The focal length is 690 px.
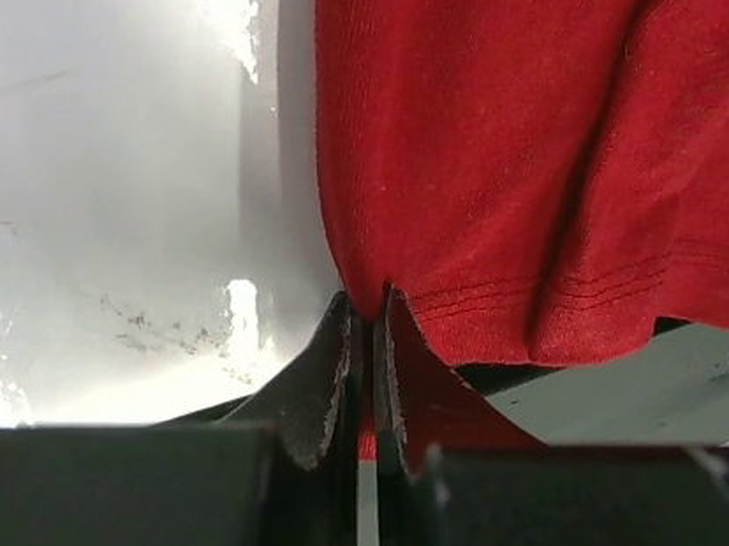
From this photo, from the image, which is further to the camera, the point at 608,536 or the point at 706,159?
the point at 706,159

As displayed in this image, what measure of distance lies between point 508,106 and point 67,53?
3.08 inches

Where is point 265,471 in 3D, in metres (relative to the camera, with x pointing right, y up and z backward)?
(-0.005, -0.010, -0.036)

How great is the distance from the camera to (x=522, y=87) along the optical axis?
0.130 m

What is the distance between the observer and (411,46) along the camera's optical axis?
113 millimetres

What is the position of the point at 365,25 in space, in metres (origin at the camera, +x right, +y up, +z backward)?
(0.000, 0.038, -0.105)

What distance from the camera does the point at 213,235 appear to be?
0.125m

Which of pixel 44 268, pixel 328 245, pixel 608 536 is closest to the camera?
pixel 608 536

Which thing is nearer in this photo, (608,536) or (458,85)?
(608,536)

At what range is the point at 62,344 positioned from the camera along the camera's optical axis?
12.7 centimetres

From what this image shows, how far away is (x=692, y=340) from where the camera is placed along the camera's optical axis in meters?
0.253

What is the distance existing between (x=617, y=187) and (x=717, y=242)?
65 millimetres

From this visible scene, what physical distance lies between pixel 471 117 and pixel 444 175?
1.3 cm

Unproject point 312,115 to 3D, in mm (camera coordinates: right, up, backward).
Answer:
(-9, 27, -118)

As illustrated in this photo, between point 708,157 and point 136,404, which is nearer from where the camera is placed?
point 136,404

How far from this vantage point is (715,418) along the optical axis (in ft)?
1.043

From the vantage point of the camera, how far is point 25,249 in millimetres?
111

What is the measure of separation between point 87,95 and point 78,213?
2.1cm

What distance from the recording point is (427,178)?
133mm

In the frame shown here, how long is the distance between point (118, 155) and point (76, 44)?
0.019 metres

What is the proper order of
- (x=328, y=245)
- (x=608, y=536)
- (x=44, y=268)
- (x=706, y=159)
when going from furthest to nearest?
(x=706, y=159) → (x=328, y=245) → (x=44, y=268) → (x=608, y=536)

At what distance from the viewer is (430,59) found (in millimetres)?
117

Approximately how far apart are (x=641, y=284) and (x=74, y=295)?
0.133m
